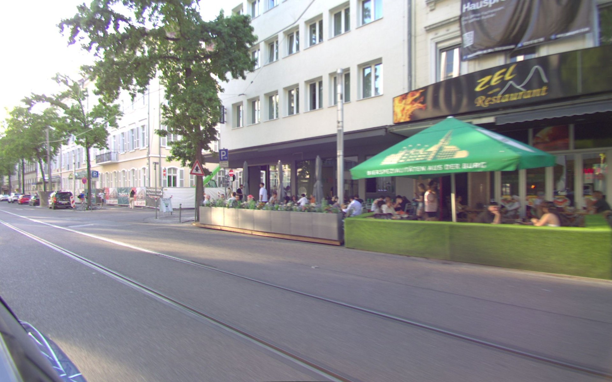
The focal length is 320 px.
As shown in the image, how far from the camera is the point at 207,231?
13.4 meters

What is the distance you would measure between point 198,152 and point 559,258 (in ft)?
47.1

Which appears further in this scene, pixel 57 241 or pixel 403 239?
pixel 57 241

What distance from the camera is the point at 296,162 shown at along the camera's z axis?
17544 mm

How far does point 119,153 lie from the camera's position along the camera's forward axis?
115ft

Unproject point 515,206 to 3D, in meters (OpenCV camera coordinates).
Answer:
(6.89, 0.53, 10.22)

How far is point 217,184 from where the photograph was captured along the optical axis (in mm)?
35239

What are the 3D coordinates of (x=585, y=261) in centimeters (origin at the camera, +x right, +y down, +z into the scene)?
(499, 123, 559)

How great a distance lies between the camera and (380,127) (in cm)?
1398

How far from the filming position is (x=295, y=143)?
14.3 metres

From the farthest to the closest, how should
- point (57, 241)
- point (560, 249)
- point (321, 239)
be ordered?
point (57, 241) → point (321, 239) → point (560, 249)

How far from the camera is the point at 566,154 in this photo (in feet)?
33.1

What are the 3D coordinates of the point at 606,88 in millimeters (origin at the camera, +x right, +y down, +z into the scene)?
(7275, -2339, 7580)

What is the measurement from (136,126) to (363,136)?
28.1 m

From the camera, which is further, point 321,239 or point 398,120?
point 398,120

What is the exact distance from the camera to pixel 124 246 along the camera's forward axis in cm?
936

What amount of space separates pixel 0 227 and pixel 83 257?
473 inches

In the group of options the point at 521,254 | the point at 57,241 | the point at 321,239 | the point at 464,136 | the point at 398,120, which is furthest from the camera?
the point at 398,120

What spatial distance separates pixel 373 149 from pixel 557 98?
6989mm

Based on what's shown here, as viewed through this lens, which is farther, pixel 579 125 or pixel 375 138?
pixel 375 138

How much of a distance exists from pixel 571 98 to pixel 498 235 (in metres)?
4.72

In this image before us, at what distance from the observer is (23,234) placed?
41.6 feet

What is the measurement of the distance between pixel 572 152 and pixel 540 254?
607 centimetres
